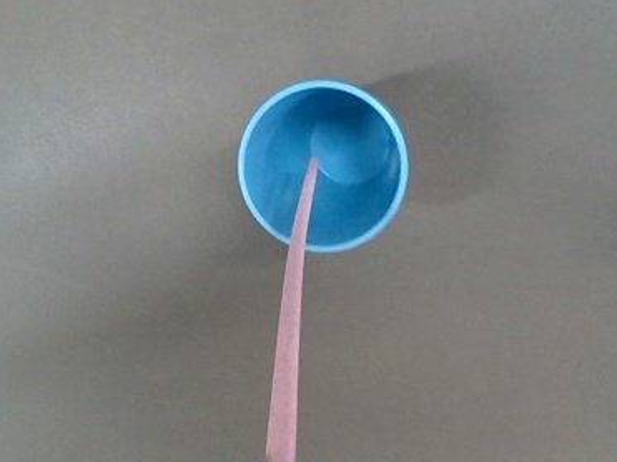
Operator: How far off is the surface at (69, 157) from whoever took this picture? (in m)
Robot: roughly 0.43m
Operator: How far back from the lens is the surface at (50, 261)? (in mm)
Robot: roughly 451mm
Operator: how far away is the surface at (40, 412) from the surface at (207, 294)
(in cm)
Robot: roughly 17cm
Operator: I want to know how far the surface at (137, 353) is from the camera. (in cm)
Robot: roughly 46cm
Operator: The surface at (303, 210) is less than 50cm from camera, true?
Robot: yes
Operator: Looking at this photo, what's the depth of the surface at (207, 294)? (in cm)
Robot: roughly 44cm
